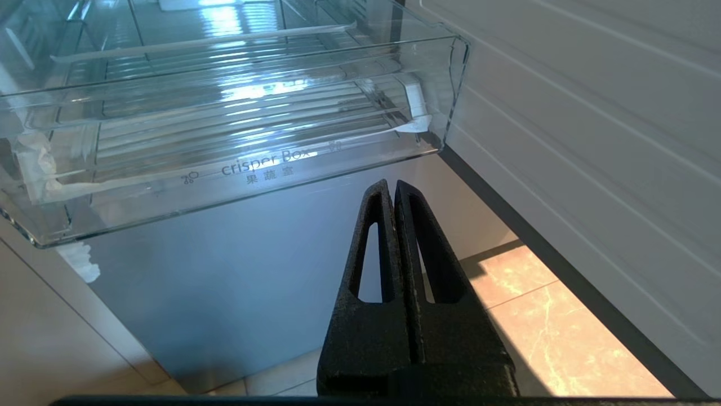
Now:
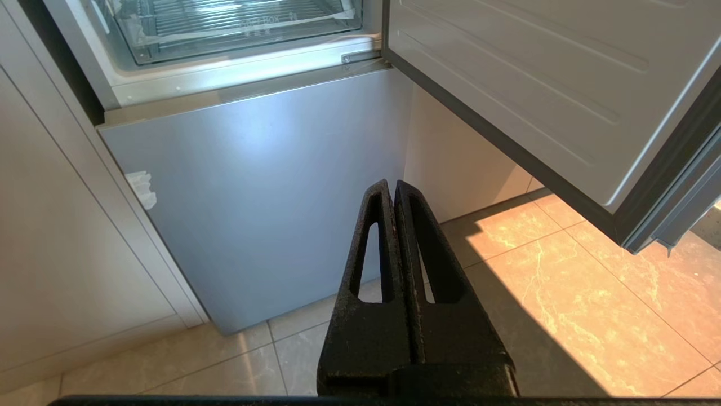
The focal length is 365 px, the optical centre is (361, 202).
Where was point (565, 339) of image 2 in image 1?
out of view
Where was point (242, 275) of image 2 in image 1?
[213, 338]
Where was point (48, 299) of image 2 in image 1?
out of view
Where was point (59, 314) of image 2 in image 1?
out of view
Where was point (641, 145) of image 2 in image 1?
out of view
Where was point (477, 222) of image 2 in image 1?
[481, 263]
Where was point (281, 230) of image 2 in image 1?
[260, 292]
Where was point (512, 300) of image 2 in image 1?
[519, 358]
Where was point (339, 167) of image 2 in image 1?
[330, 225]
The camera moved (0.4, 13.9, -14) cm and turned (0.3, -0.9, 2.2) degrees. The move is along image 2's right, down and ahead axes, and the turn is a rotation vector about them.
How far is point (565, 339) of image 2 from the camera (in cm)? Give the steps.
Same point in image 1: out of view, so can't triangulate
Depth ≈ 118.2 cm
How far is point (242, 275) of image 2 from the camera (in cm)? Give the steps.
Same point in image 1: (213, 338)
Lens distortion: small
Without the rotation = (213, 338) rotated by (-0.3, 0.9, -2.2) degrees = (225, 345)
Parallax in y = 345 - 275 = 70 px
Pixels from centre = 345 - 202 = 143 px
Depth = (focal length · move down - pixels from centre · move ahead) / parallax = (365 · 13.9 - 143 · (-14)) / 70 = (5073.5 - (-2002)) / 70 = 7075.5 / 70 = 101.1 cm
